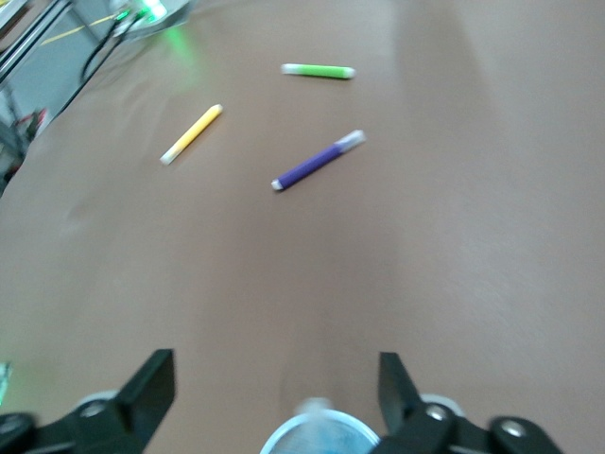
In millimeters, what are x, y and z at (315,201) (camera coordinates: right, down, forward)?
(13, -32, 447)

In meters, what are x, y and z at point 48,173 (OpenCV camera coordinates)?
(-0.504, -0.108, 0.714)

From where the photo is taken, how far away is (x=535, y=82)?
43.6 centimetres

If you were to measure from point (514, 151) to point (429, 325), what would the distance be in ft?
0.711

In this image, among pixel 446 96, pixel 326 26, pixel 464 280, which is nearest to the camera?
pixel 464 280

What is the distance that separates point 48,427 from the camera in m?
0.107

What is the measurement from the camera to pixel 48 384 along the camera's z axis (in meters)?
0.427

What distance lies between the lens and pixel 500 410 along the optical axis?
27.3cm

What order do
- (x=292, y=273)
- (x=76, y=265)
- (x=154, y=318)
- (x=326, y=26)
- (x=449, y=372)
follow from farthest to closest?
(x=326, y=26) → (x=76, y=265) → (x=154, y=318) → (x=292, y=273) → (x=449, y=372)

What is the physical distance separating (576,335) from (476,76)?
34.1cm

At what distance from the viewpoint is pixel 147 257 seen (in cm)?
49.0

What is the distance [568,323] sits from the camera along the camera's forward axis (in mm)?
289

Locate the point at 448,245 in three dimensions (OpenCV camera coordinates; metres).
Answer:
(0.141, 0.017, 0.359)

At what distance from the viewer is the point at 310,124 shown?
1.740 feet

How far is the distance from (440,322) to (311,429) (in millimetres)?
154

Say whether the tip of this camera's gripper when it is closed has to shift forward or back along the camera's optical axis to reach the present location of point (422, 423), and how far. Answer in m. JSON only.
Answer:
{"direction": "back", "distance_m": 0.063}

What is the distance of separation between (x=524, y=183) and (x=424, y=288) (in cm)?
15.2

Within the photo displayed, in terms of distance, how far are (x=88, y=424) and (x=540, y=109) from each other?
0.491 meters

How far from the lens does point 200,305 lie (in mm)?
418

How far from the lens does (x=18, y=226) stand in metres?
0.642

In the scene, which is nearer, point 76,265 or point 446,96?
point 446,96

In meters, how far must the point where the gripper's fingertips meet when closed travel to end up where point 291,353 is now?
0.197

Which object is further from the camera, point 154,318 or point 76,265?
point 76,265

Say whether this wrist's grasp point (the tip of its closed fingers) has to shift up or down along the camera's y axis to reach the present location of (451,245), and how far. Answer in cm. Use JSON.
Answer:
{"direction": "up", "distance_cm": 4.3}

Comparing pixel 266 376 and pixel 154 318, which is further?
pixel 154 318

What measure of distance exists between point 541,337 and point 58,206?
0.723 meters

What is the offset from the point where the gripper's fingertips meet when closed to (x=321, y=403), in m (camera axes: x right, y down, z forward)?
(0.026, 0.093, 0.153)
